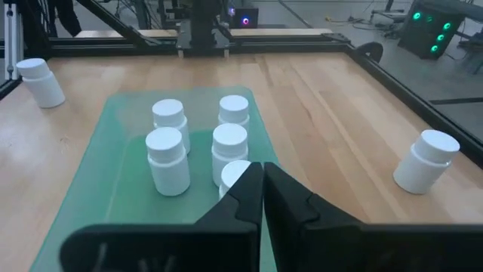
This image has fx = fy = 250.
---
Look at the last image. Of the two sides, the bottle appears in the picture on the left.
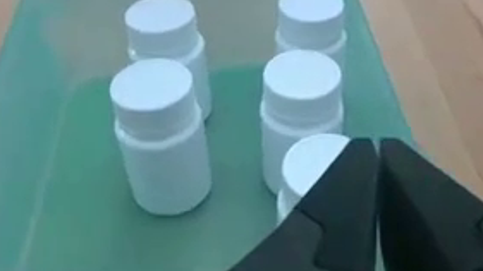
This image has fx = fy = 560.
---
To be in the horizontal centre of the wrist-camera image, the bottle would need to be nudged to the right.
